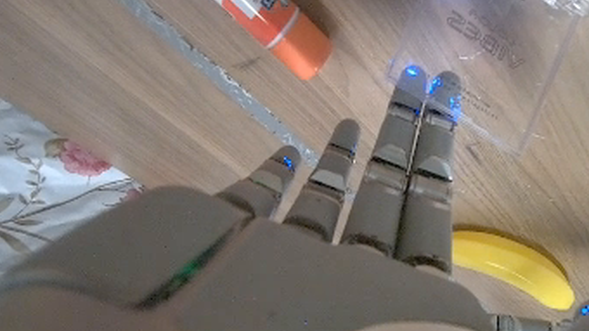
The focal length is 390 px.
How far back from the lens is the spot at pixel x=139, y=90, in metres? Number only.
0.356

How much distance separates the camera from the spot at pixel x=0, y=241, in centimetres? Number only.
45.2

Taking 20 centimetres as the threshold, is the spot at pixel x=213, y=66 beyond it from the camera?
Yes.

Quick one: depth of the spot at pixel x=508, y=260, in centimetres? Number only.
31.2

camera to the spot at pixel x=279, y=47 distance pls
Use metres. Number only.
0.215

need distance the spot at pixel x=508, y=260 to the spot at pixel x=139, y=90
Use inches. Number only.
13.3

